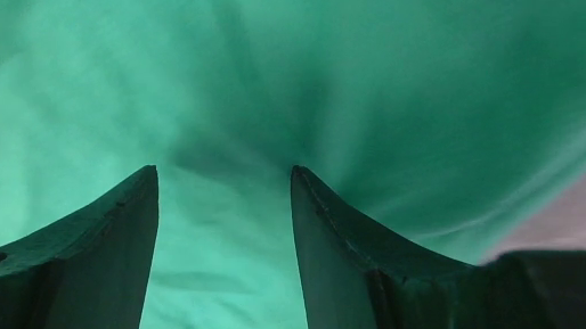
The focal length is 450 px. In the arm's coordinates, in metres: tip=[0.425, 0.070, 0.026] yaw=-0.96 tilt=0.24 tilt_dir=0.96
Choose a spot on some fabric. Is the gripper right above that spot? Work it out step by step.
Fabric: at (371, 17)
Where the gripper would land: (225, 163)
Offset right in the picture ≈ 0.040 m
Offset up in the picture ≈ 0.055 m
Picture right, in the arm's axes = (cos(yaw), sin(yaw)) = (cos(-0.96), sin(-0.96)) = (0.574, -0.819)
Picture up, in the arm's axes = (-sin(yaw), cos(yaw)) = (0.819, 0.574)
Move = offset right × picture right + offset up × picture up = 0.040 × (0.574, -0.819) + 0.055 × (0.819, 0.574) = (0.068, -0.001) m
New position = tip + move = (0.425, 0.070) + (0.068, -0.001) = (0.493, 0.069) m
Distance to move = √(0.068² + (-0.001)²) = 0.068 m
Lined up (within 0.02 m)? 0.068 ≥ 0.02, so no
